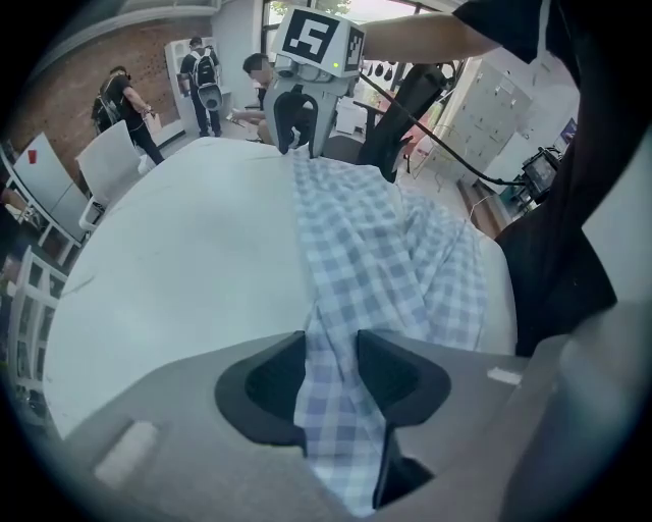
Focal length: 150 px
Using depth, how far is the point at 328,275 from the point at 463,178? 3124 mm
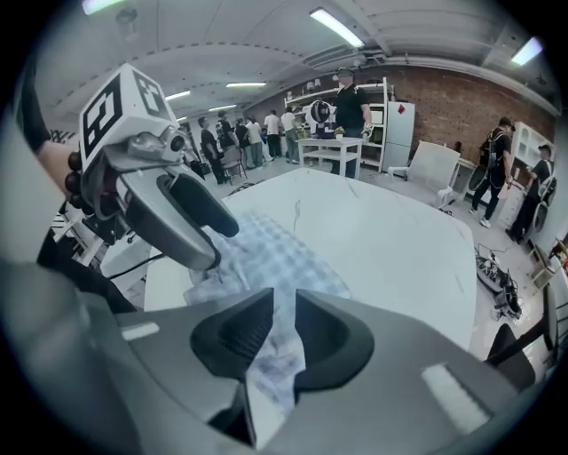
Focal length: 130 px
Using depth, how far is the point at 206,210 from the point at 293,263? 153 mm
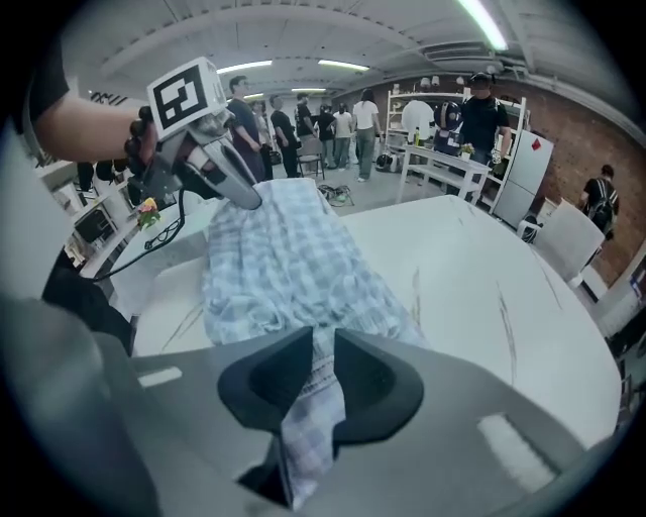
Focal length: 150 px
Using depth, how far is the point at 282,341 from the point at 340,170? 3900 mm
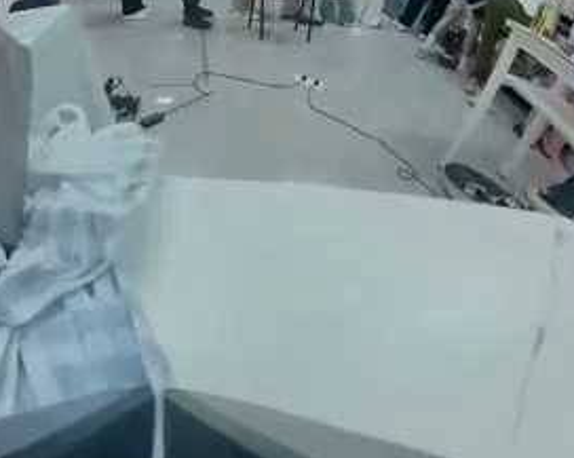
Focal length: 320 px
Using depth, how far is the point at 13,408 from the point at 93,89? 1180 mm
